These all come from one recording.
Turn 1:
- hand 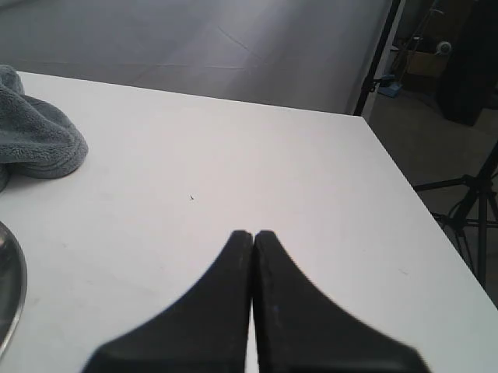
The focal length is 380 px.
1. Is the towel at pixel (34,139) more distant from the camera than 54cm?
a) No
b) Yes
a
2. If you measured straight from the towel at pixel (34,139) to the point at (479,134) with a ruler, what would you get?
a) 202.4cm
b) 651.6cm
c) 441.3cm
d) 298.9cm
d
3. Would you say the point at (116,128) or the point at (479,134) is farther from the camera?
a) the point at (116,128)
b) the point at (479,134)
b
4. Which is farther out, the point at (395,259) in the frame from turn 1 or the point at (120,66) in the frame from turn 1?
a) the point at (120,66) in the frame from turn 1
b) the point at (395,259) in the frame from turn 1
a
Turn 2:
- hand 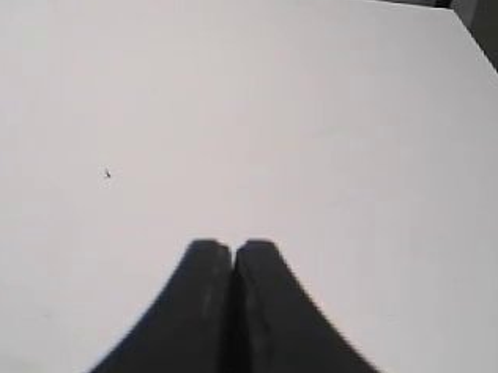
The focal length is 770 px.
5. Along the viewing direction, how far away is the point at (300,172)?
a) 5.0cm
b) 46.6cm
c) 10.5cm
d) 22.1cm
b
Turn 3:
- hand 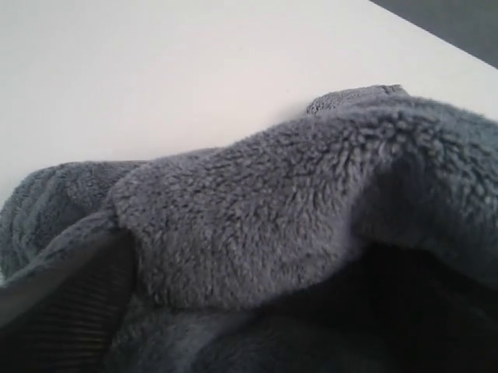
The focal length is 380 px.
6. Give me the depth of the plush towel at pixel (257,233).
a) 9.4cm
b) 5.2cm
a
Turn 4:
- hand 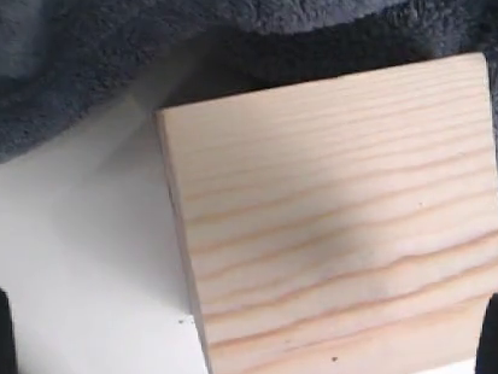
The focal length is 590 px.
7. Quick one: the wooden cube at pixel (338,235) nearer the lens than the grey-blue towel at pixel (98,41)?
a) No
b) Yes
b
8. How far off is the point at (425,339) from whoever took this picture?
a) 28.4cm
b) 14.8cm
b
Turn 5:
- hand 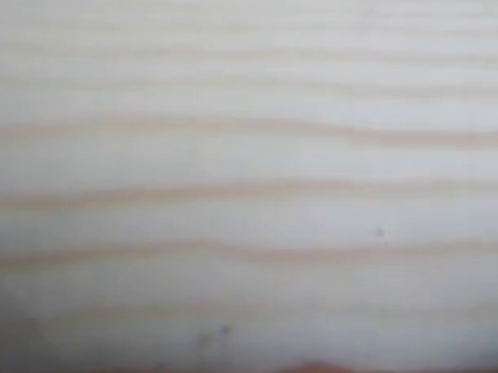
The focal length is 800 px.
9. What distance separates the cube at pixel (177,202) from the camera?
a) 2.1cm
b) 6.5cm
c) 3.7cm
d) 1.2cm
b
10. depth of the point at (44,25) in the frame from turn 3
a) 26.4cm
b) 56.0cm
a
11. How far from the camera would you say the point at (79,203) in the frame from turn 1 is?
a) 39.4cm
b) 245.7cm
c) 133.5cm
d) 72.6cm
a
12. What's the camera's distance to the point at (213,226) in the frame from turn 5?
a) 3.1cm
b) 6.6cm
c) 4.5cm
b
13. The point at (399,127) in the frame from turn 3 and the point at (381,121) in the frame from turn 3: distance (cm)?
0.4cm.
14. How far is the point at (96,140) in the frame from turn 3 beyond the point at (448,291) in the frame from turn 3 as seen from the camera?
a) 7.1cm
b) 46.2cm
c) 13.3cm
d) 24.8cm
c
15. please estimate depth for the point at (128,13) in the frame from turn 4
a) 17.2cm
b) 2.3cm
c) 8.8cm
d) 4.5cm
a
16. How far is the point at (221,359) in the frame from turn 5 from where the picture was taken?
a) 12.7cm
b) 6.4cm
b
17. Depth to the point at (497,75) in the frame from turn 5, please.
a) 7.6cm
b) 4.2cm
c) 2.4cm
a
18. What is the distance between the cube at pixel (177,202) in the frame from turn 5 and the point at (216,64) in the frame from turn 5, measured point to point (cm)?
1.2cm.
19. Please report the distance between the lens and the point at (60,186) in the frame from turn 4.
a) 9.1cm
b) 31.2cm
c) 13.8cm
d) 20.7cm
d
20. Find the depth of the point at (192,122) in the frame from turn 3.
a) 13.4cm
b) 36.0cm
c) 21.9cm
c
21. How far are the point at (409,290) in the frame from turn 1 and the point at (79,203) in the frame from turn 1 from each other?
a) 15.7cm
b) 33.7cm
b
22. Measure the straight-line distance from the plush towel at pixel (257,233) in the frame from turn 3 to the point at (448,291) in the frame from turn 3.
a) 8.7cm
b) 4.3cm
b
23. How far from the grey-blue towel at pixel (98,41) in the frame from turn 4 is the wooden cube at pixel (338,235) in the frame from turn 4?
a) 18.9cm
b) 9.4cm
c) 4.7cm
b
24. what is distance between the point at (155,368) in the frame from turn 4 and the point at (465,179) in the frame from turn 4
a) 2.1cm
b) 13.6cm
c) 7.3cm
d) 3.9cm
b
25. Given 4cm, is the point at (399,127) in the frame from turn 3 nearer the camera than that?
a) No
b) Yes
a
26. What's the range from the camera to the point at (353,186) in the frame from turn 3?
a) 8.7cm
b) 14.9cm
a
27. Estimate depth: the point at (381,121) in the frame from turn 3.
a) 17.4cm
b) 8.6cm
b
